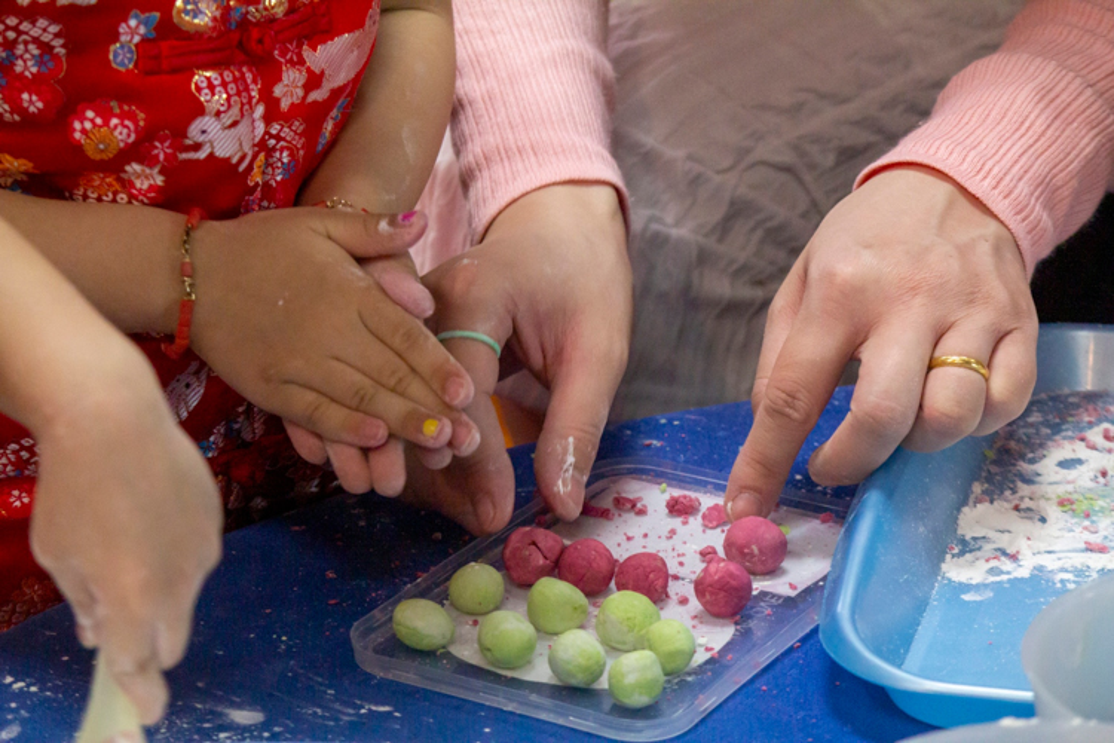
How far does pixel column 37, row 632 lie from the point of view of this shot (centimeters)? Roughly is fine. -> Roughly 51 centimeters from the viewpoint.
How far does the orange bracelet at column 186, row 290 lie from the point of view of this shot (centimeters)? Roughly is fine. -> Roughly 48 centimeters from the viewpoint.
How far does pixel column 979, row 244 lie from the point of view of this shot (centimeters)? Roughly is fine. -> Roughly 56 centimeters from the viewpoint.
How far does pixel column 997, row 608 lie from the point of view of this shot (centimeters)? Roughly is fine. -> Roughly 50 centimeters from the viewpoint.
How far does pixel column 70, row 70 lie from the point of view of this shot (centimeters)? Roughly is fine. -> Roughly 48 centimeters from the viewpoint.
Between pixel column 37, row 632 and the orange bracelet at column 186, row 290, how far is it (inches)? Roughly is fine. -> The distance is about 5 inches.
